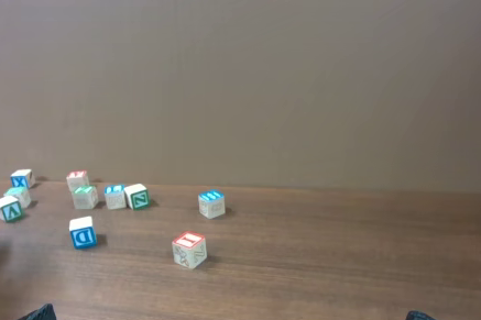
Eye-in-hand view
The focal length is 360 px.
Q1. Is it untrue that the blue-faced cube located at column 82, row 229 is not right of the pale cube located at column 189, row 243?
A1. no

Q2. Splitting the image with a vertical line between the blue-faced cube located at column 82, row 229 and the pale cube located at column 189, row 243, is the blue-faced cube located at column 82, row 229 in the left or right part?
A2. left

